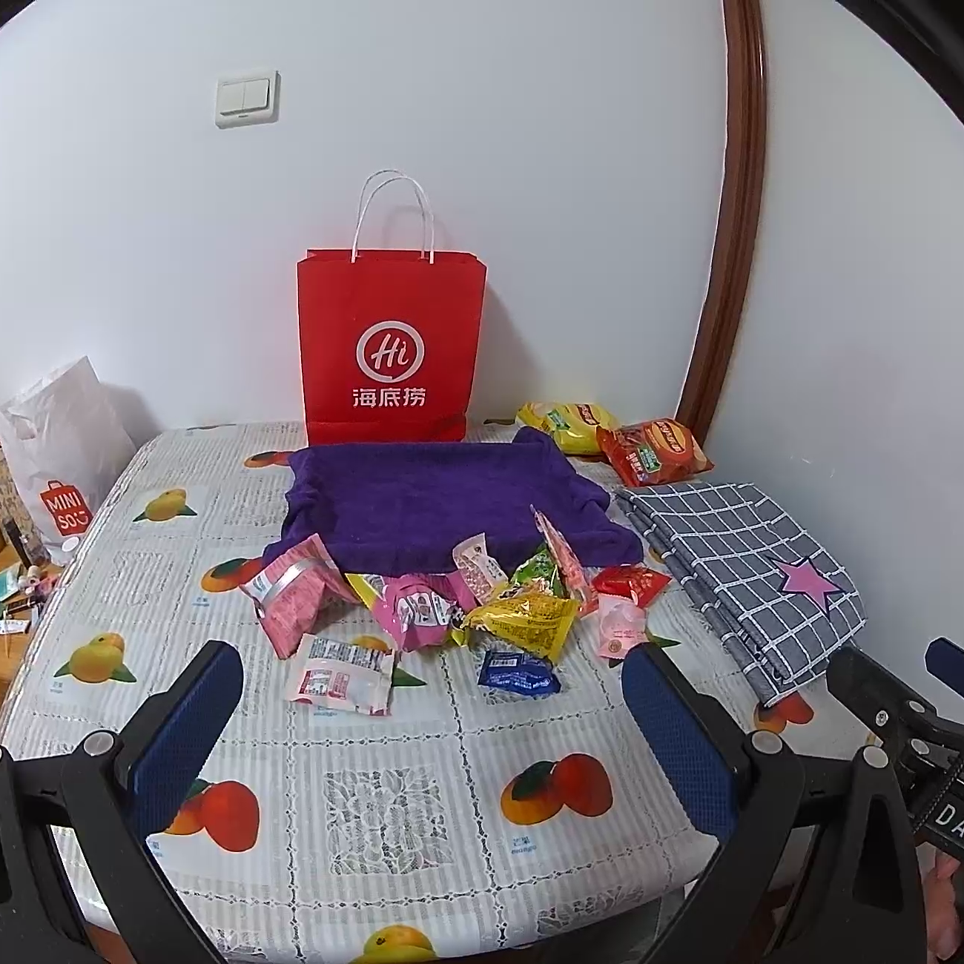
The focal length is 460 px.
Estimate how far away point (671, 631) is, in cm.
39.8
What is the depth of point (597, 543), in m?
0.460
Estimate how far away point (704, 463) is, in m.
0.641
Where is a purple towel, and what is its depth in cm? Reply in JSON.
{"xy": [389, 510], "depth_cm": 52.0}
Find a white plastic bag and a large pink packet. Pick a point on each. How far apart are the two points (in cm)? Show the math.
White plastic bag: at (68, 446), depth ≈ 49.7 cm
Large pink packet: at (302, 577), depth ≈ 36.1 cm
Gap in the image plane ≈ 44.8 cm
Depth gap = 49.7 − 36.1 = 13.6 cm
Total distance = √(gap in the image plane² + depth gap²) = √(44.8² + 13.6²) = 46.8 cm
